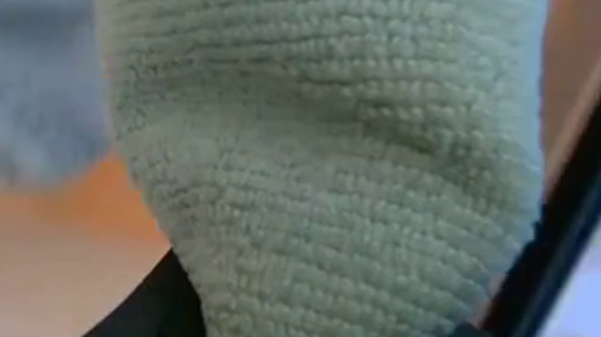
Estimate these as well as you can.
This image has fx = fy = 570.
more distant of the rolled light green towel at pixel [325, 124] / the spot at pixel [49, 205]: the spot at pixel [49, 205]
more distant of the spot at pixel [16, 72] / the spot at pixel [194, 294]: the spot at pixel [16, 72]
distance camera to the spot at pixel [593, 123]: 29.3 cm
